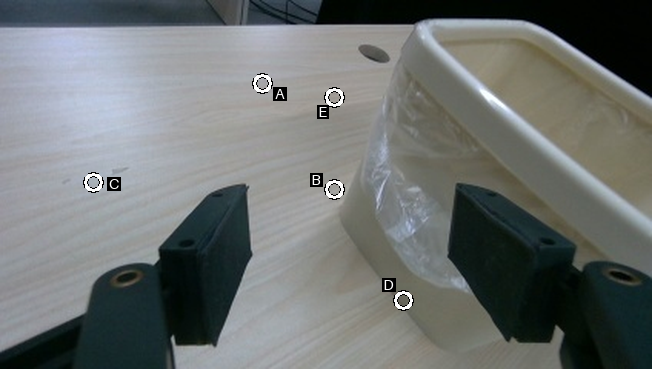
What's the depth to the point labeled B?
28.8 cm
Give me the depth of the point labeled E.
38.1 cm
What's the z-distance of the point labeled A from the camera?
36.0 cm
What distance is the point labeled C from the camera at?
23.0 cm
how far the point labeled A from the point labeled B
15.4 cm
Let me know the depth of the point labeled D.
23.0 cm
